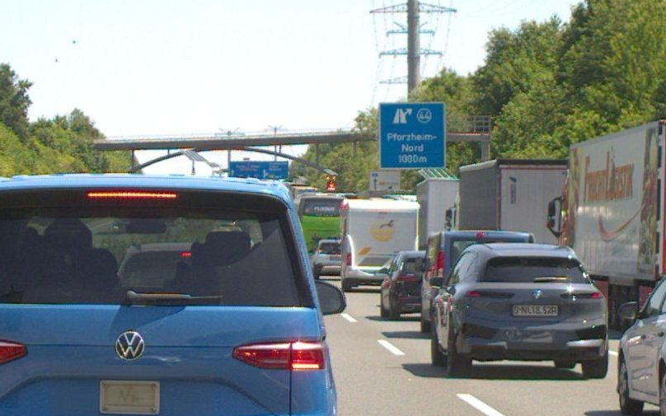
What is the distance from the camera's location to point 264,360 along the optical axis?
12.5 meters

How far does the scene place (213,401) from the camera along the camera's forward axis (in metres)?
12.4

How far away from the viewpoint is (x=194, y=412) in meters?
12.5

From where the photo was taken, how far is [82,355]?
1248cm

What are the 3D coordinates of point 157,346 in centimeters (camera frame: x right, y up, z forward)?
(-78, -61, 1253)

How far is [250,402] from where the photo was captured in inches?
495

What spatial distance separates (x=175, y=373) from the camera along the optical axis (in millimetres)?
12533

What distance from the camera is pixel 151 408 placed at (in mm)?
12586

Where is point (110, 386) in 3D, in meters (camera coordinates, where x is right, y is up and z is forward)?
(-0.98, -0.78, 12.40)

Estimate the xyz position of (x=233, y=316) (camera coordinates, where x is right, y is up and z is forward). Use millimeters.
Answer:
(-442, -482, 12548)

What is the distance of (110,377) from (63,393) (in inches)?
9.1

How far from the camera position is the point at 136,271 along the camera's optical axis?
13.0 m

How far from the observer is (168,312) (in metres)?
12.5
